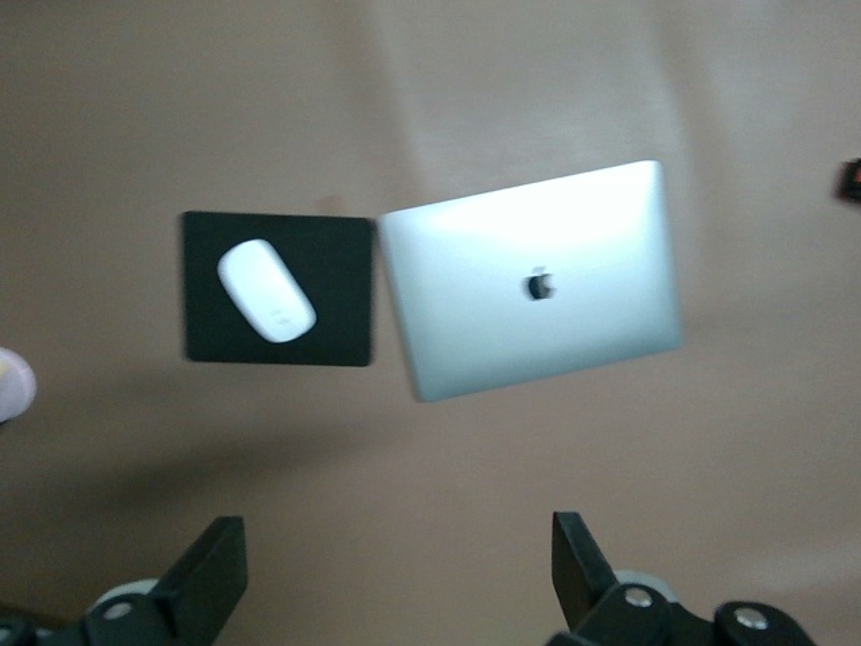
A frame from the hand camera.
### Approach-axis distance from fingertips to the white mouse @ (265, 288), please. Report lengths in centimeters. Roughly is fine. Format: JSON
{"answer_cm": 38}

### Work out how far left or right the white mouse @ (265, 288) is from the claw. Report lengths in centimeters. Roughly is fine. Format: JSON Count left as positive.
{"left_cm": 16}

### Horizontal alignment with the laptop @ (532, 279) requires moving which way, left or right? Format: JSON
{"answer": "right"}

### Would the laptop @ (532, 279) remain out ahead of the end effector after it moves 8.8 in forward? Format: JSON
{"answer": true}

